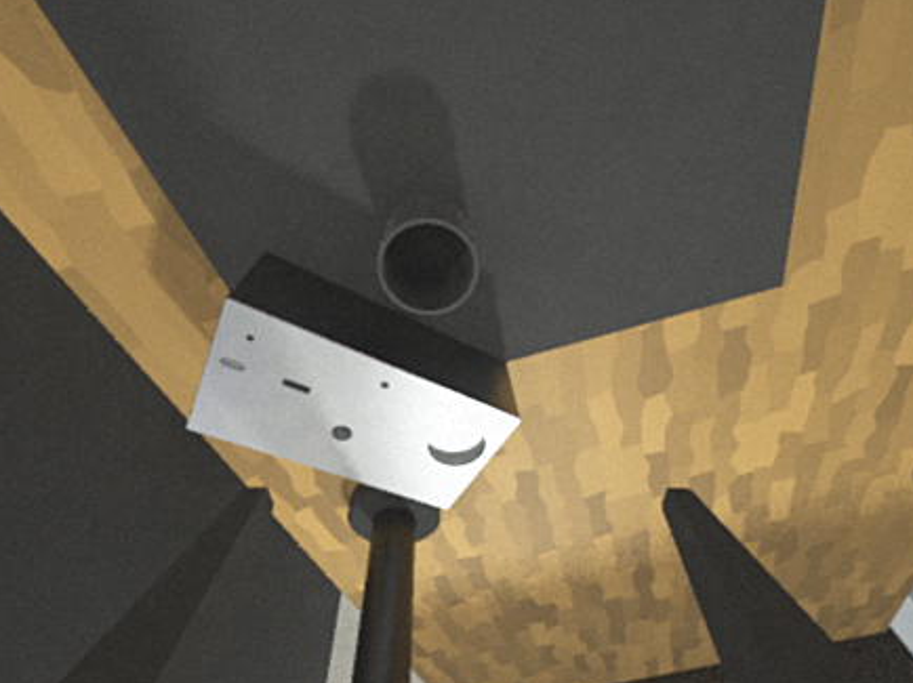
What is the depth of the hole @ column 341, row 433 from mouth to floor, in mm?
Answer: 10
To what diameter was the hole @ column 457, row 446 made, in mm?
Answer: 41
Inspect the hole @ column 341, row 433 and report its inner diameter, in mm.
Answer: 14
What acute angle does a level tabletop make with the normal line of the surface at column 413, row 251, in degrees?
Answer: 90
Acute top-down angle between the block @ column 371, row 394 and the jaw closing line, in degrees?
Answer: 30
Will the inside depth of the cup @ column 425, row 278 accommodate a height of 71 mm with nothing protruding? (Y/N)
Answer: N
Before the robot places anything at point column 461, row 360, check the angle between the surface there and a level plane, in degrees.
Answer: 90
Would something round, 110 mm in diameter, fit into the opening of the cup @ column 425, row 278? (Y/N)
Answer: N
